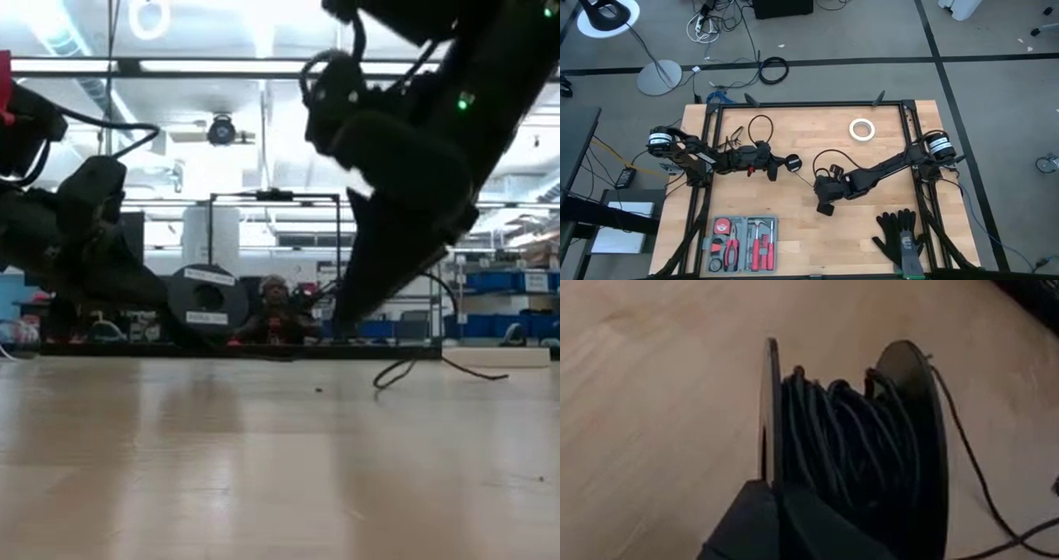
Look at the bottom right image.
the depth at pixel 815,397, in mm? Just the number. 130
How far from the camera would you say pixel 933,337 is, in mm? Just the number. 391
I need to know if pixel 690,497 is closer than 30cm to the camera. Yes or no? Yes
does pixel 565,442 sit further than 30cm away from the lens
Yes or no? No
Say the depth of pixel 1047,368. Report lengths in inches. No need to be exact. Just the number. 20
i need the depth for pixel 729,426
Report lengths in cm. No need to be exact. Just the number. 21
